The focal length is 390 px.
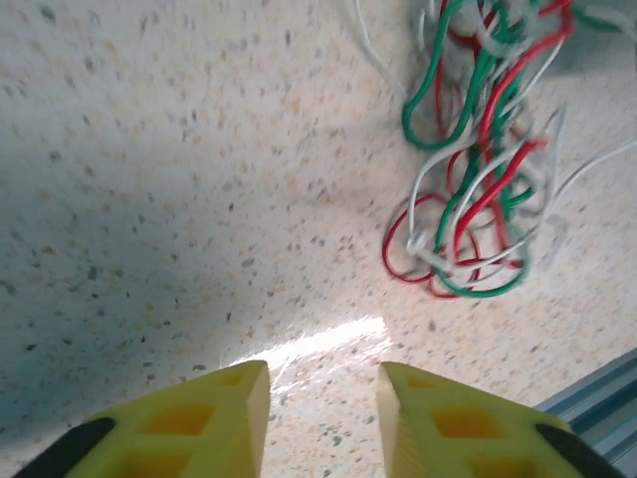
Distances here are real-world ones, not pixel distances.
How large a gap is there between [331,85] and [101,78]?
0.08m

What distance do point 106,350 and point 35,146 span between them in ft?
0.20

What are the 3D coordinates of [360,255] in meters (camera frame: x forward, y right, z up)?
(0.155, 0.017, -0.007)

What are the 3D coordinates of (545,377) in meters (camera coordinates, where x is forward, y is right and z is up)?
(0.208, 0.124, -0.076)

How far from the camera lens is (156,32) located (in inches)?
4.73

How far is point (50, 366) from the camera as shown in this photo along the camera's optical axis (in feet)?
0.36

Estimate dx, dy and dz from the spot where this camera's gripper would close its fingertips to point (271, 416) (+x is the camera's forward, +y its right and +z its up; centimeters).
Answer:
(4.7, -1.8, -3.0)

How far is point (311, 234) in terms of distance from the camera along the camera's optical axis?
145 millimetres

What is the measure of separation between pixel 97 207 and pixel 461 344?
0.522 ft

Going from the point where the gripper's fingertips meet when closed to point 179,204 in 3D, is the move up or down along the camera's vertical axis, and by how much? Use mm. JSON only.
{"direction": "up", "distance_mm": 45}

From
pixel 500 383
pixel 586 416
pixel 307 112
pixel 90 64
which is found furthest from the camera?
pixel 586 416

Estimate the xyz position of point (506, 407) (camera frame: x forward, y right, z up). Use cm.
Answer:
(6.8, 3.3, -3.0)

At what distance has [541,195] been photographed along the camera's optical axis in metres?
0.20

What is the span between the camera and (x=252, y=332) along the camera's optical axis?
136 millimetres

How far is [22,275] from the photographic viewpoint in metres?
0.11

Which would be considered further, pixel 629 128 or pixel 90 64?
pixel 629 128

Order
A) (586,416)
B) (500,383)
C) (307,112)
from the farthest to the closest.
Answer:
1. (586,416)
2. (500,383)
3. (307,112)

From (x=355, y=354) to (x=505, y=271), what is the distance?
0.09 m

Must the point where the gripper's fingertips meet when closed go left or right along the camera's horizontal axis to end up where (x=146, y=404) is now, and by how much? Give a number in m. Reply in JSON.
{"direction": "left", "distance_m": 0.032}

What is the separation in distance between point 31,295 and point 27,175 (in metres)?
0.03

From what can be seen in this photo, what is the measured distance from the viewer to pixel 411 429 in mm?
63

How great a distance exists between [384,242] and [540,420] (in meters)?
0.10

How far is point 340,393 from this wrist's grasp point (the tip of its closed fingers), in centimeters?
6.6

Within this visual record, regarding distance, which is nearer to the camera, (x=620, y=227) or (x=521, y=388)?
(x=521, y=388)

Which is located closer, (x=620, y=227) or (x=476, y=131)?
(x=476, y=131)

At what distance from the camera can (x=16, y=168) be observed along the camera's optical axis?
0.11 m

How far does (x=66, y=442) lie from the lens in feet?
0.19
